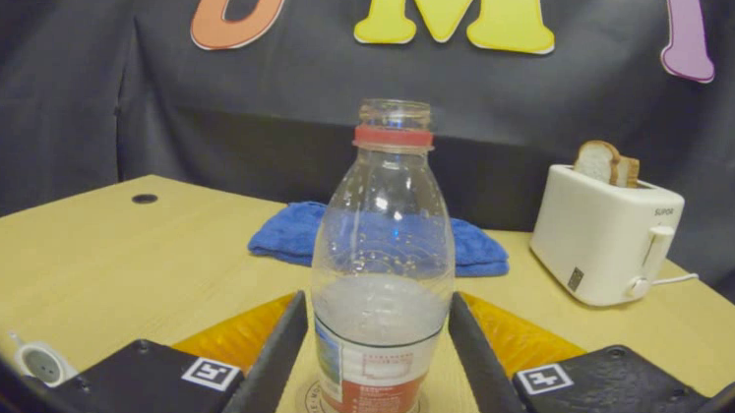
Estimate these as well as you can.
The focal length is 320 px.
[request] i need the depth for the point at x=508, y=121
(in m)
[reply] 0.466
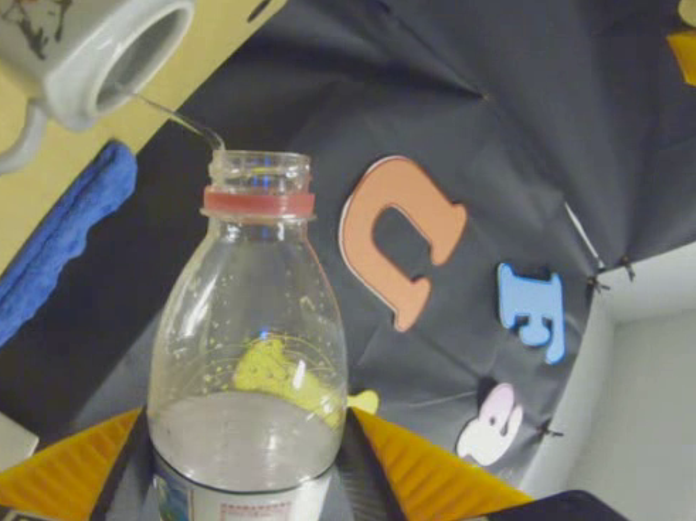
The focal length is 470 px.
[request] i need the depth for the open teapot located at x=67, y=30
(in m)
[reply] 0.057
